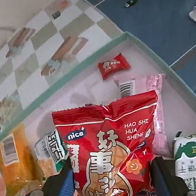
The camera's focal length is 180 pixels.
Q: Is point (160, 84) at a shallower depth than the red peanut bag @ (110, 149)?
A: No.
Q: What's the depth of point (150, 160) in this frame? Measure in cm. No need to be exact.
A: ~10 cm.
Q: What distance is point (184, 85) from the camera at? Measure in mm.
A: ~181 mm.
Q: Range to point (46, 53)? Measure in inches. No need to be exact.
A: ~14 in.
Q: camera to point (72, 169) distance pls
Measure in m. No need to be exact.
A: ~0.10 m.
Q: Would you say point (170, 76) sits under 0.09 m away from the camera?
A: No.
